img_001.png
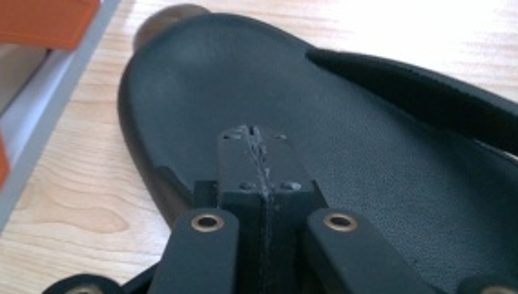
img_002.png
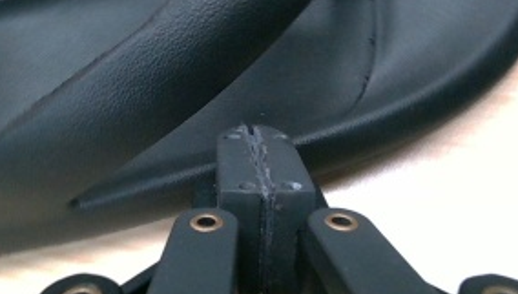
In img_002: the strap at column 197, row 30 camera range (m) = 0.081
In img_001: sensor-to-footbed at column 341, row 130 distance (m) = 0.171
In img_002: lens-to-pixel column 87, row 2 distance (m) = 0.154
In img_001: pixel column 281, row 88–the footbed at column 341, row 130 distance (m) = 0.033
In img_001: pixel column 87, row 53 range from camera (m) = 0.212
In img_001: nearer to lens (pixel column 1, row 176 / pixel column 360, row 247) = pixel column 360, row 247
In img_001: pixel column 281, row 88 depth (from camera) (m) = 0.182
